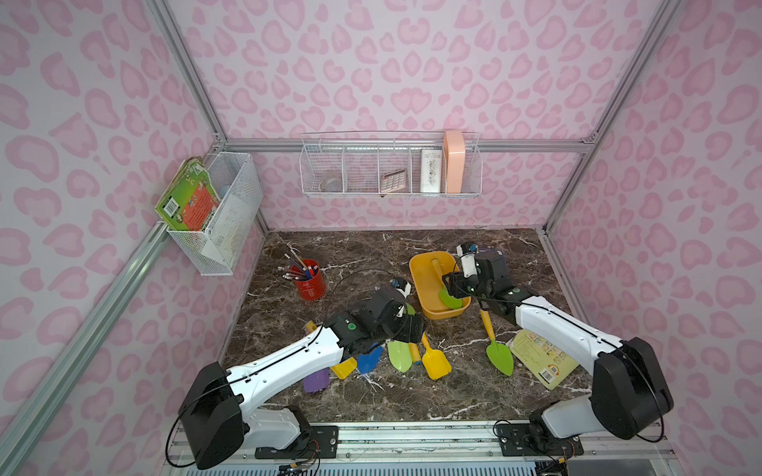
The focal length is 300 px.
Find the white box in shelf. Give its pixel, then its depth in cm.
(430, 159), 93.6 cm
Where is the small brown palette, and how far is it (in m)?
(394, 181), 0.961 m
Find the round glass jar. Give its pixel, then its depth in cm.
(331, 185), 94.4 cm
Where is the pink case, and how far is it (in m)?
(454, 140), 0.839 m
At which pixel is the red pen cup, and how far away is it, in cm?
(312, 289), 96.5 cm
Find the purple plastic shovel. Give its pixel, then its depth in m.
(320, 379), 0.846 m
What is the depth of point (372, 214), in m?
1.220
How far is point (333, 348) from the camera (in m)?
0.518
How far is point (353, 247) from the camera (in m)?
1.187
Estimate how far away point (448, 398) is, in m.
0.819
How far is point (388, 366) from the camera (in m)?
0.875
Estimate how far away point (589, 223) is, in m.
1.046
